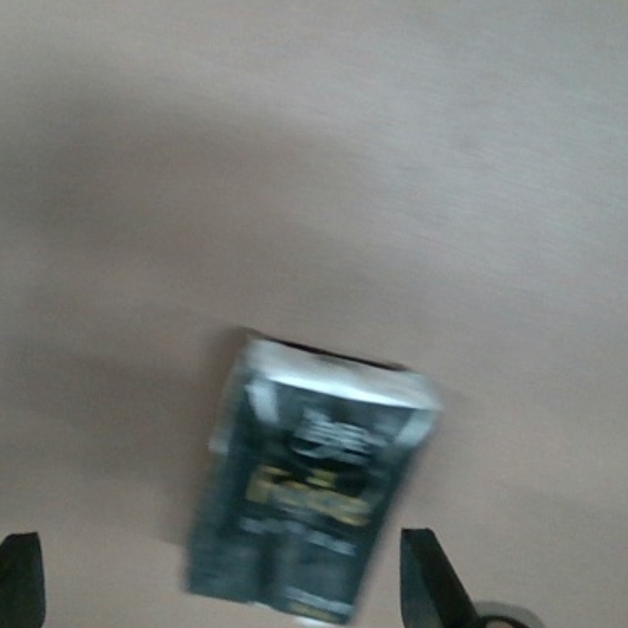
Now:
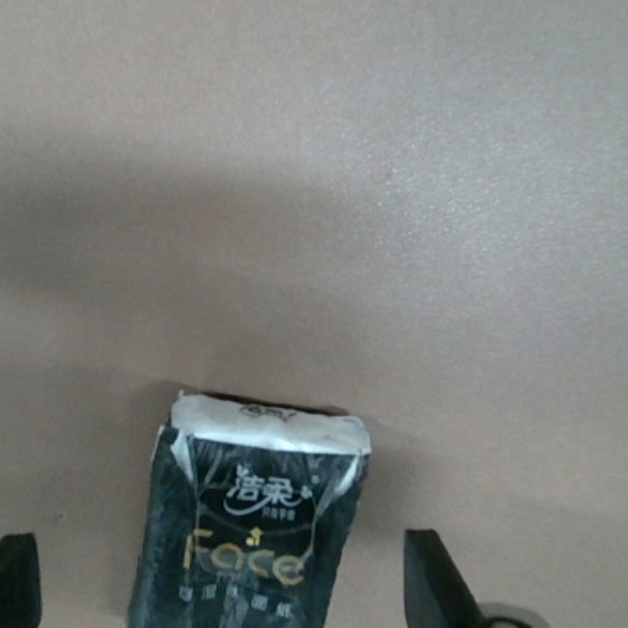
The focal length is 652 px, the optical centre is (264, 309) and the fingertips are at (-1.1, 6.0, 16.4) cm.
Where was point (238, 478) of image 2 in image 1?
[306, 421]
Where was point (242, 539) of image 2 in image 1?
[308, 479]
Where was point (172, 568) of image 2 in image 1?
[235, 500]
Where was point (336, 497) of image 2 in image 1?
[408, 448]
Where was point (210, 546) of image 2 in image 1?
[276, 483]
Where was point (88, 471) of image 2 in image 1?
[157, 405]
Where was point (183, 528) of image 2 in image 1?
[250, 463]
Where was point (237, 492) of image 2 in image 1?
[305, 434]
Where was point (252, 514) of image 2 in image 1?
[320, 456]
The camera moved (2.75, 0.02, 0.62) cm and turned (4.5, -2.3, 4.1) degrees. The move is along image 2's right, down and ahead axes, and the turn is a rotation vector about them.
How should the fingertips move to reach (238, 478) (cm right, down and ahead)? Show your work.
Match in image 1: (306, 421)
Lens distortion: small
Corrected for the turn = (306, 421) rotated by (-4.5, 2.3, -4.1) degrees = (343, 471)
Shift in x = 343 - 238 = 105 px
Pixels from centre = 343 - 264 = 79 px
Depth = (focal length · move right - pixels from centre · move ahead) / shift = (652 · 2.75 - 79 · 0.62) / 105 = (1793 - 48.98) / 105 = 1744.02 / 105 = 16.6 cm
Right of the camera = (x - centre x) · depth / focal length = (238 - 264) · 16.6 / 652 = -0.7 cm
Down from the camera = (y - centre y) · depth / focal length = (478 - 309) · 16.6 / 652 = 4.3 cm
From the fingertips = (right, down, depth) - fingertips = (-0.7, 4.3, 16.6) - (-1.1, 6.0, 16.4) = (0.4, -1.7, 0.2) cm
Between the fingers? maybe
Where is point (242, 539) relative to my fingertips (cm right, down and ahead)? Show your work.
Match in image 1: (308, 479)
Lens distortion: small
Corrected for the turn = (308, 479) rotated by (-4.5, 2.3, -4.1) degrees = (350, 531)
Shift in x = 350 - 242 = 108 px
Pixels from centre = 350 - 264 = 86 px
Depth = (focal length · move right - pixels from centre · move ahead) / shift = (652 · 2.75 - 86 · 0.62) / 108 = (1793 - 53.32) / 108 = 1739.68 / 108 = 16.1 cm
Right of the camera = (x - centre x) · depth / focal length = (242 - 264) · 16.1 / 652 = -0.5 cm
Down from the camera = (y - centre y) · depth / focal length = (539 - 309) · 16.1 / 652 = 5.7 cm
From the fingertips = (right, down, depth) - fingertips = (-0.5, 5.7, 16.1) - (-1.1, 6.0, 16.4) = (0.6, -0.3, -0.3) cm
Between the fingers? yes
